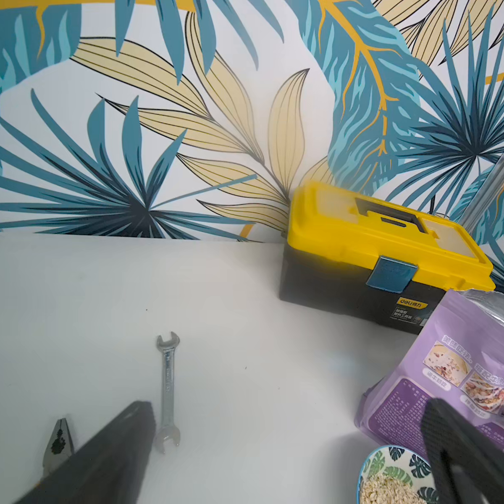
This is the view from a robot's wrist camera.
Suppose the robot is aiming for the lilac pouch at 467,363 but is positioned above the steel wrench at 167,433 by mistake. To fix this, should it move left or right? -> Right.
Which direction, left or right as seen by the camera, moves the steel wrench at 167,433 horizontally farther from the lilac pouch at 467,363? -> Left.
